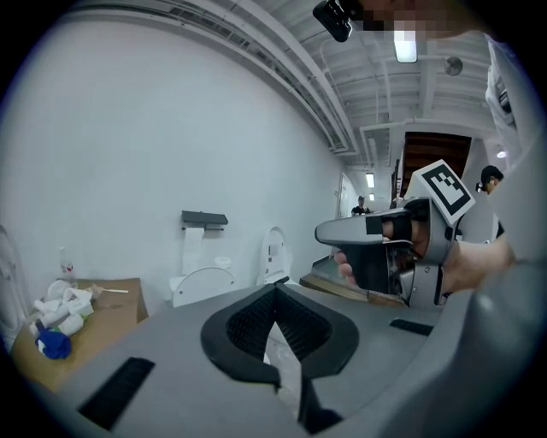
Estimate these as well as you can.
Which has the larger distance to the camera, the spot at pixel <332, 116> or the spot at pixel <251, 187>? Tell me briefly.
The spot at pixel <332, 116>, I'd say.

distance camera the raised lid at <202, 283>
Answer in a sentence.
The camera is 22.1 inches from the raised lid at <202, 283>.

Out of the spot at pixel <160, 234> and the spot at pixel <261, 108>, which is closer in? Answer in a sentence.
The spot at pixel <160, 234> is in front.

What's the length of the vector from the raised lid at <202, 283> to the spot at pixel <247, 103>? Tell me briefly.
Straight line: 55.0 inches.

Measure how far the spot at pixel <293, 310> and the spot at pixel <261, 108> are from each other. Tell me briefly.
Just about 58.4 inches.

